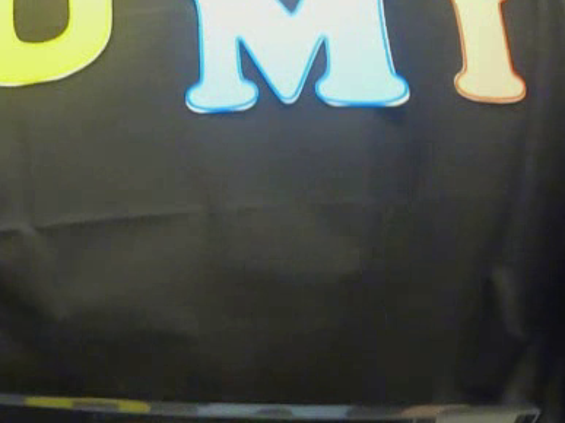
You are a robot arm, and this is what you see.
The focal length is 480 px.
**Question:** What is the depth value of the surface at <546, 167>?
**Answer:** 82.5 centimetres

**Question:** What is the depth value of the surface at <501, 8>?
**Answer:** 76.3 centimetres

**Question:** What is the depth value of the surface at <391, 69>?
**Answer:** 75.6 centimetres

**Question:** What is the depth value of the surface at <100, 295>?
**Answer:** 78.1 centimetres

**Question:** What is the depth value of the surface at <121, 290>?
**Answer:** 78.3 centimetres

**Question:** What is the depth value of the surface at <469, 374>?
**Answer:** 95.0 centimetres

